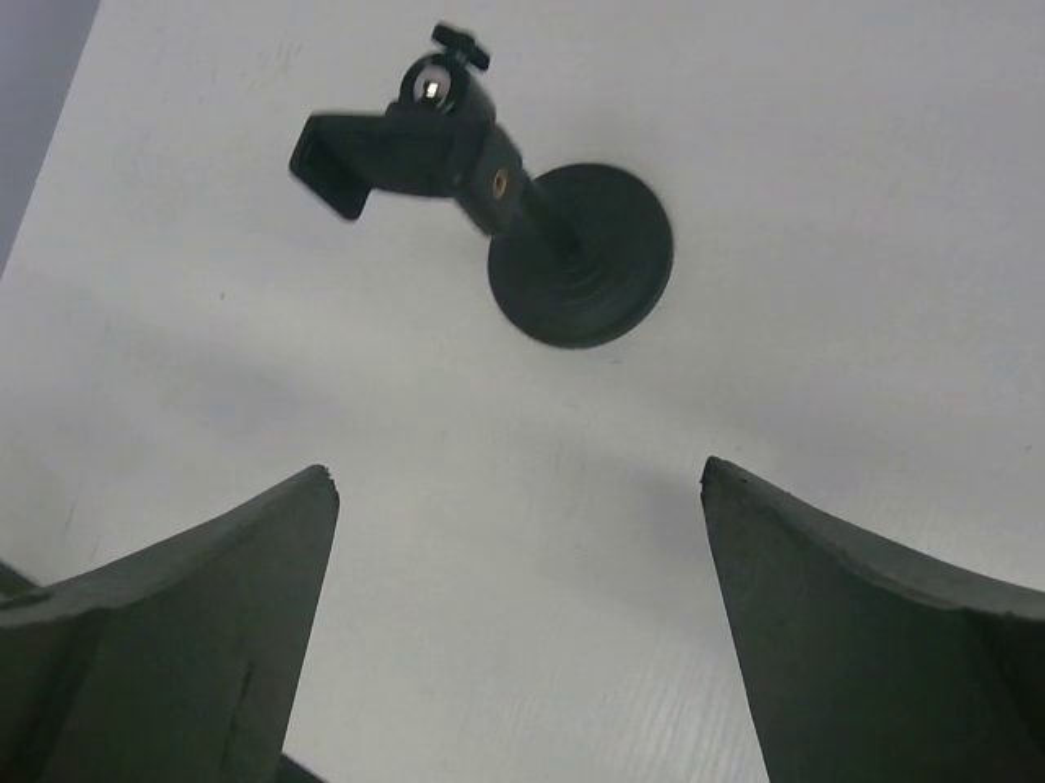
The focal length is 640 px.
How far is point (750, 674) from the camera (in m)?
0.120
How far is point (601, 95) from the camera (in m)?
0.392
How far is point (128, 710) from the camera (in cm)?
7.1
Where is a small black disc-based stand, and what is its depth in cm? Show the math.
Location: (582, 256)
Edge pixels: (533, 336), (634, 176)
Size in the image = √((634 - 533)² + (336 - 176)²) = 189 px
Actual size ≈ 10.8 cm
Depth = focal length · actual size / size in the image = 640 · 10.8 / 189 = 36.6 cm
